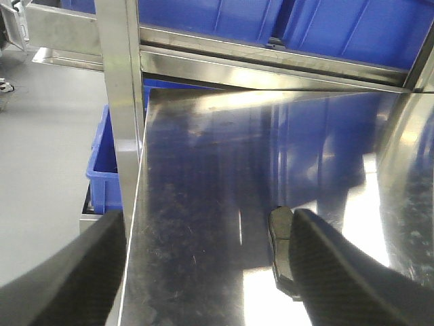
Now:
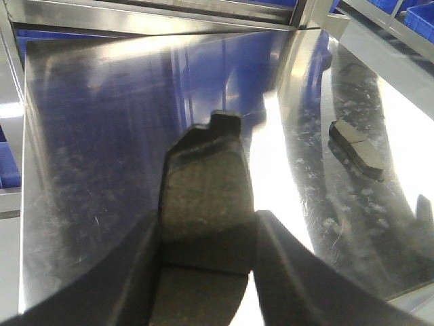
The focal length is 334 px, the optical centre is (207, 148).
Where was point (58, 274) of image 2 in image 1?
[155, 305]
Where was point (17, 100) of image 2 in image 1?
[134, 137]
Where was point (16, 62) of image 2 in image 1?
[139, 106]
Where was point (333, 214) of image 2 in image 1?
out of view
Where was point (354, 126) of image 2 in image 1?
out of view
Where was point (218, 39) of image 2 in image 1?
[322, 97]
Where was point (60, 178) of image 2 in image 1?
[166, 212]
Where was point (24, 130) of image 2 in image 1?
[140, 165]
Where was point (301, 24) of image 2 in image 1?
[417, 87]
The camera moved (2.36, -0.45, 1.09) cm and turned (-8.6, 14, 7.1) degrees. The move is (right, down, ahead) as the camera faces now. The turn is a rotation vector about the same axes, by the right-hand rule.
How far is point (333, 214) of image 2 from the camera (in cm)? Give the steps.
Match in image 1: out of view, so can't triangulate
Depth ≈ 39.2 cm
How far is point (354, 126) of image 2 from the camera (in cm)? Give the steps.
Match in image 1: out of view, so can't triangulate
Depth ≈ 51.9 cm
